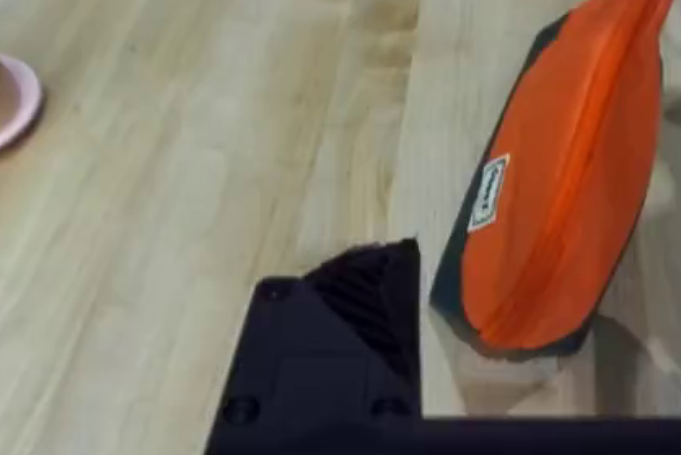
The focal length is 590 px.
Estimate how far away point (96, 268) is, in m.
0.299
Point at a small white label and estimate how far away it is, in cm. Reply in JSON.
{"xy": [484, 209], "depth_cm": 27.1}
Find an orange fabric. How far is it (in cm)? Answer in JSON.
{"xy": [575, 139], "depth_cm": 23.6}
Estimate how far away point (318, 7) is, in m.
0.404
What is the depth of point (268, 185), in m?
0.329
